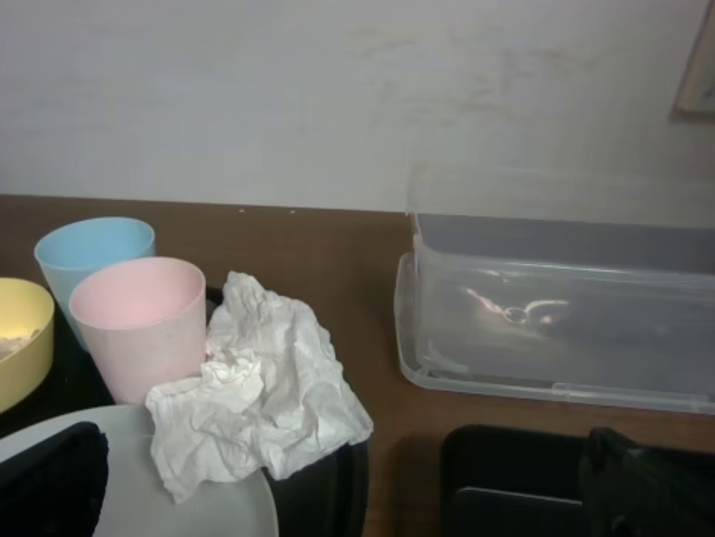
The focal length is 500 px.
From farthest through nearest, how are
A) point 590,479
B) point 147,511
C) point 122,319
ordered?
point 122,319, point 147,511, point 590,479

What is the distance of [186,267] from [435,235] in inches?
9.97

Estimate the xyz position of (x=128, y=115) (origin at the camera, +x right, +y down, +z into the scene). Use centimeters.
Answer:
(-27.2, -18.2, 57.6)

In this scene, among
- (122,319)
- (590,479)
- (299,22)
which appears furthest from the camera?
(299,22)

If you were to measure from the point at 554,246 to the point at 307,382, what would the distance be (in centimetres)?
31.8

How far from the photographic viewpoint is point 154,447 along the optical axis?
25.4 cm

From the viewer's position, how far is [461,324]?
33.2 centimetres

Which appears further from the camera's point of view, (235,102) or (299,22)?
(235,102)

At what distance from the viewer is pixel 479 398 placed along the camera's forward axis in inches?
13.60

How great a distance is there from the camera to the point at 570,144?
0.580 m

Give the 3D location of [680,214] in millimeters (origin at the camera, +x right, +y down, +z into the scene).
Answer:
(298, -50, 463)

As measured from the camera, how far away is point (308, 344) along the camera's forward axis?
0.951 feet

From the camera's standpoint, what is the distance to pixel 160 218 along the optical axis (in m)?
0.582

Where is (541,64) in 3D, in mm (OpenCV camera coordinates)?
(199, -220, 539)

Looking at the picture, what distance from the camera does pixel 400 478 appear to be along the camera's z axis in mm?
286

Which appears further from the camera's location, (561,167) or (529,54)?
(561,167)

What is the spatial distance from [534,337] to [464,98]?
12.81 inches

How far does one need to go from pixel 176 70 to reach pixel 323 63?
0.169m

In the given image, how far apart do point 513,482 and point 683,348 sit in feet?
0.507

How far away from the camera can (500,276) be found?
0.303m

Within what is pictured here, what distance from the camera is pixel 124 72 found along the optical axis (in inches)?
21.72

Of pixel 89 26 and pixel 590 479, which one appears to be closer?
pixel 590 479

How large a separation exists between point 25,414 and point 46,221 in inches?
13.08
